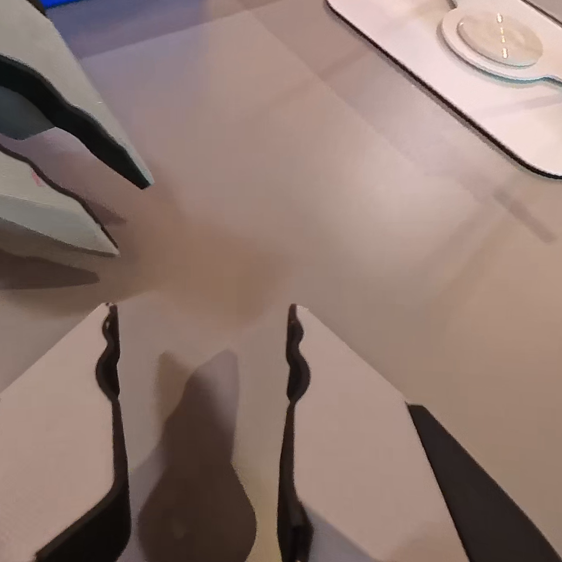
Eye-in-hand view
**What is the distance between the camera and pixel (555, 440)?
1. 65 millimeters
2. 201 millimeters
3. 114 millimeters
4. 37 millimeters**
2

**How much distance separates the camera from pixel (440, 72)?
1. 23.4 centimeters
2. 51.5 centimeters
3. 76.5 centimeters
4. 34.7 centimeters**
4

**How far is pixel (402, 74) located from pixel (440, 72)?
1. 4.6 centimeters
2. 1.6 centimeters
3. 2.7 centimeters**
3

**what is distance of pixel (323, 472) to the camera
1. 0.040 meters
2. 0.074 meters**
2

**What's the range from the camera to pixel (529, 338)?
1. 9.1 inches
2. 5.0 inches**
1

